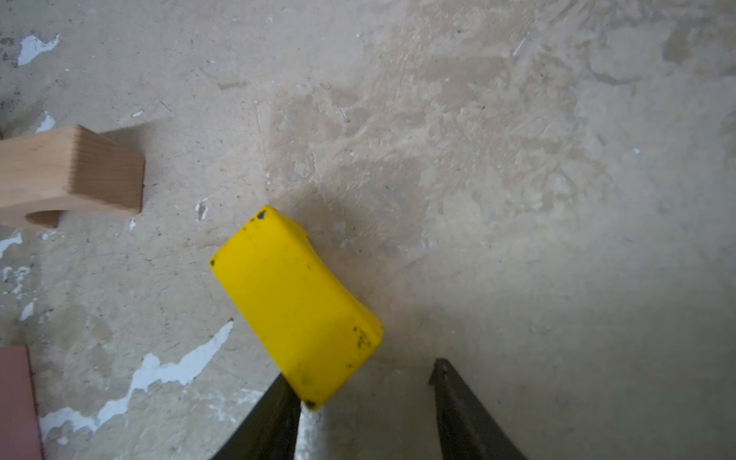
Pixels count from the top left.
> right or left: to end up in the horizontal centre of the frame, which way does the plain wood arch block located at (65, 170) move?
right
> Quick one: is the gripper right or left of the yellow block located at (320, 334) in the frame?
right
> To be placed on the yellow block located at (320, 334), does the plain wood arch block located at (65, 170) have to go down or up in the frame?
down
